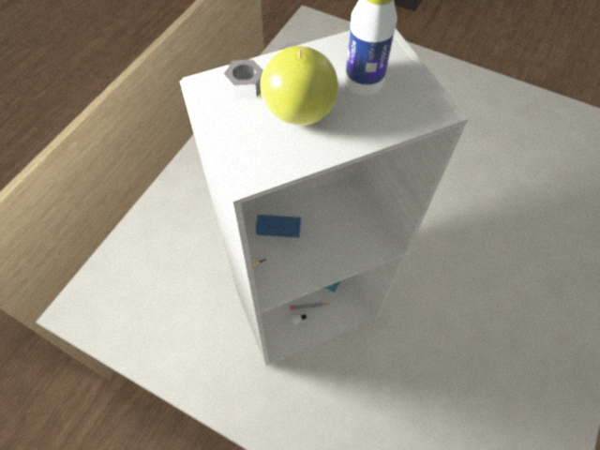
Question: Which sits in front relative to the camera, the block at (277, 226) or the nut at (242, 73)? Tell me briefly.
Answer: The nut, I think.

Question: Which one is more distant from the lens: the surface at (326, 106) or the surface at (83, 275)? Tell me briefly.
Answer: The farther one is the surface at (83, 275).

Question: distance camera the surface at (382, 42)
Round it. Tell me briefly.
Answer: About 47 cm from the camera.

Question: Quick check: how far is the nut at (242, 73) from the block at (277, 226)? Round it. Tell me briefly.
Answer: Just about 30 cm.

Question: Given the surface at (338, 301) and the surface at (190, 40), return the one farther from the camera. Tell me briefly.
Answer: The surface at (190, 40).

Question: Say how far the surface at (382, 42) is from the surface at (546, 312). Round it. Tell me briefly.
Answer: Somewhere around 84 cm.

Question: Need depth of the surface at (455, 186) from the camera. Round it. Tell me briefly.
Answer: Its depth is about 123 cm.

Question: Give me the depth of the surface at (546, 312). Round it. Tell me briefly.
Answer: 106 cm or so.

